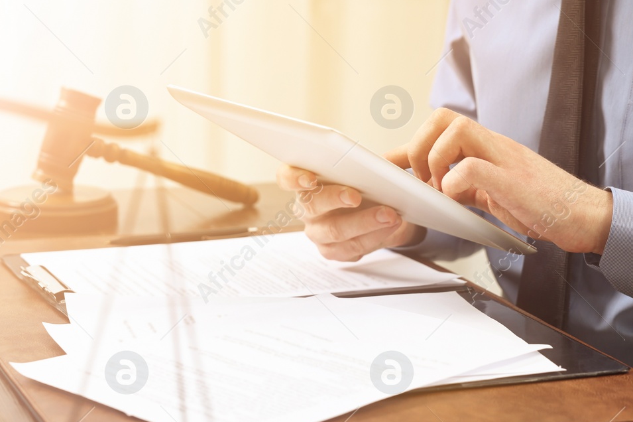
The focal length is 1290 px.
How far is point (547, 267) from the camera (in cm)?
90.3
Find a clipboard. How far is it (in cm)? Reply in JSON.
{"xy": [482, 300], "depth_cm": 83.1}
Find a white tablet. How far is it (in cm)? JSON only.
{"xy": [349, 169], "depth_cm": 77.5}
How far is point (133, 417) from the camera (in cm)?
61.7
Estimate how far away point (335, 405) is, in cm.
63.2
